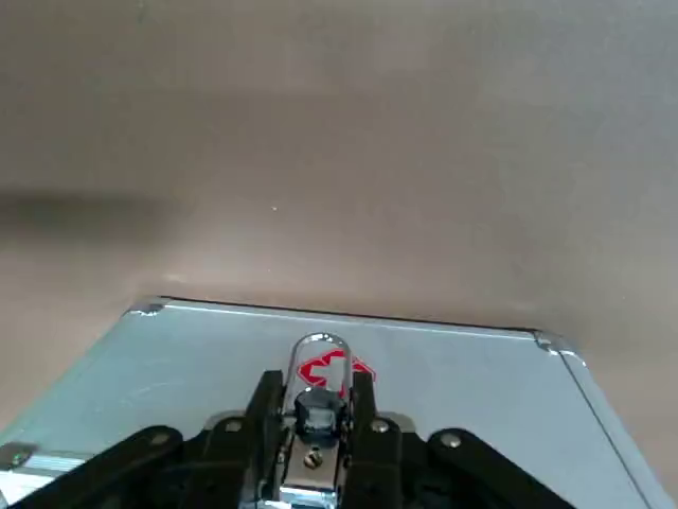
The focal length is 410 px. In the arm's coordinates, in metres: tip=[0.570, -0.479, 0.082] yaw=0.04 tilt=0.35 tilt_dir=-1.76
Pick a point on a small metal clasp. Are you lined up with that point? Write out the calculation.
Small metal clasp: pixel (317, 354)
Where the gripper would land: (320, 384)
Gap right in the picture ≈ -0.005 m
Gap up in the picture ≈ -0.008 m (as if seen from straight overhead; perspective puts the point's pixel above the landing spot)
Picture right, in the arm's axes = (cos(yaw), sin(yaw)) = (cos(0.04), sin(0.04)) = (0.999, 0.040)
Picture up, in the arm's axes = (-sin(yaw), cos(yaw)) = (-0.040, 0.999)
Move = gap right * picture right + gap up * picture up = -0.005 * (0.999, 0.040) + (-0.008) * (-0.040, 0.999) = (-0.005, -0.008) m
Target = tip + move = (0.570, -0.479) + (-0.005, -0.008) = (0.565, -0.487) m
Length of the move = sqrt((-0.005)^2 + (-0.008)^2) = 0.009 m
Lined up (within 0.02 m)? 0.009 < 0.02, so yes
